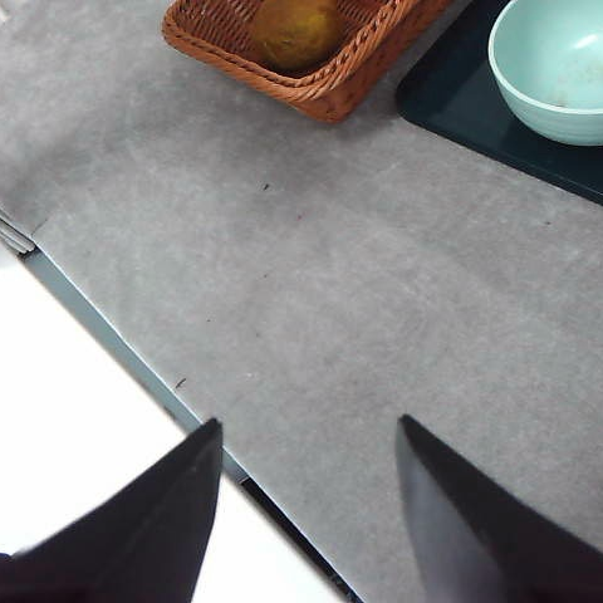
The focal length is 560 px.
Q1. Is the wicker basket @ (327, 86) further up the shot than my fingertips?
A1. Yes.

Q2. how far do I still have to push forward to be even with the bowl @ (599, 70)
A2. 28.9 centimetres.

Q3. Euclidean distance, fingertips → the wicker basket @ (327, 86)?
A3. 29.7 centimetres, roughly.

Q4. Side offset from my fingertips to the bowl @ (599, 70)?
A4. Close to 18.8 centimetres to the right.

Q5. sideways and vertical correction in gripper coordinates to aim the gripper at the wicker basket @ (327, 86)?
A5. Shift 1.3 centimetres to the right and 6.8 centimetres up.

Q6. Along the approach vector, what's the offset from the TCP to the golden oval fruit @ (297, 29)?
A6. That'd be 36.5 centimetres.

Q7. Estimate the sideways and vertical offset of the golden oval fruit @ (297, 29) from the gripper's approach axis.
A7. To line the gripper up with the golden oval fruit @ (297, 29) in its own frame, it should move 0.7 centimetres to the left and 10.7 centimetres up.

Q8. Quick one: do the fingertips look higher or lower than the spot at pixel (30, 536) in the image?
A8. In the image, the fingertips appear higher than the spot at pixel (30, 536).

